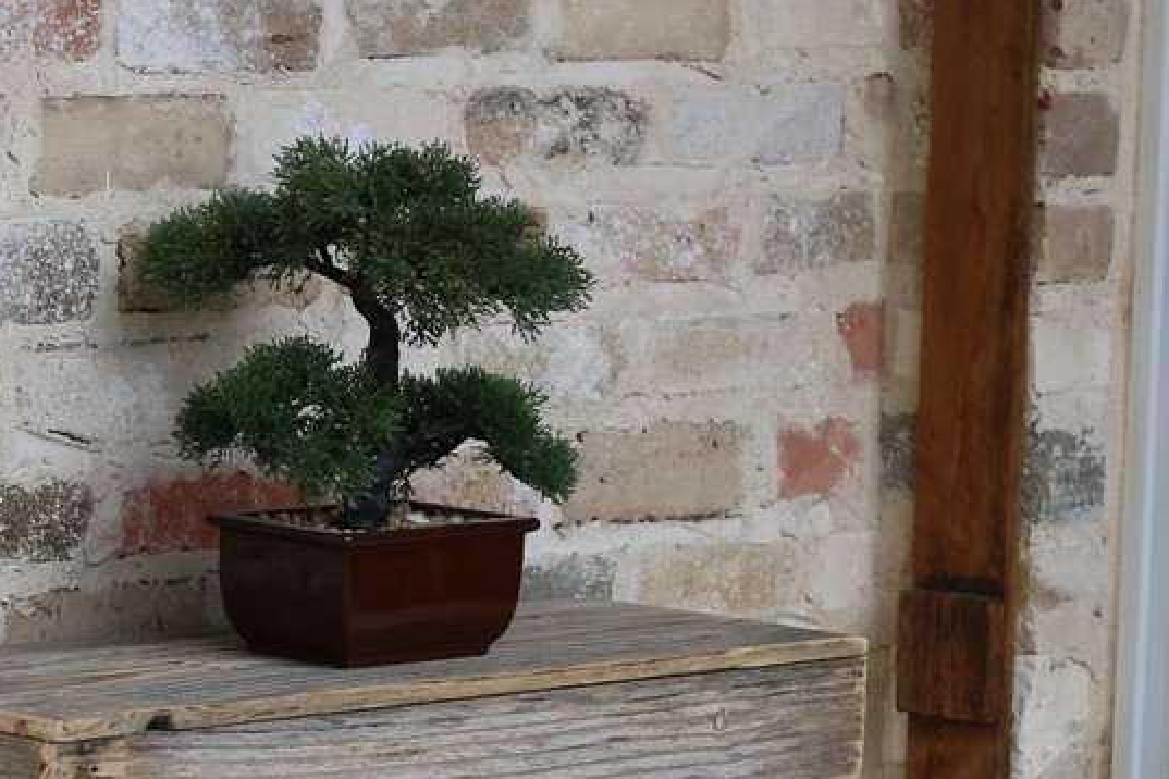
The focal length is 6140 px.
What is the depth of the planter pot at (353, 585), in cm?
483.4
